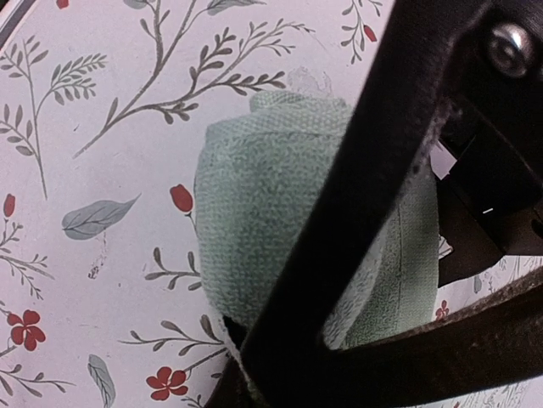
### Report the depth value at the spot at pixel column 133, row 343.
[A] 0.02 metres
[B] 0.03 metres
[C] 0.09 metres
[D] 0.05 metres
[C] 0.09 metres

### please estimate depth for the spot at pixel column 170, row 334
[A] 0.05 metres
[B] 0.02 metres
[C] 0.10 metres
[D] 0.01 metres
[C] 0.10 metres

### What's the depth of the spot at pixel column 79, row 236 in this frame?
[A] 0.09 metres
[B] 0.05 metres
[A] 0.09 metres

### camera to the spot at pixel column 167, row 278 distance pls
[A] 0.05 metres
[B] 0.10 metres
[B] 0.10 metres

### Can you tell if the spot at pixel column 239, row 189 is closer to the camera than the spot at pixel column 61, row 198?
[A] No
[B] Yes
[B] Yes

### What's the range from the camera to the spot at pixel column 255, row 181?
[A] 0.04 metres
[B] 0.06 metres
[B] 0.06 metres

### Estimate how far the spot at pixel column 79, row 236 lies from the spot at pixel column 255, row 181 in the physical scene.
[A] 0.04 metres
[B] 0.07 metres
[B] 0.07 metres

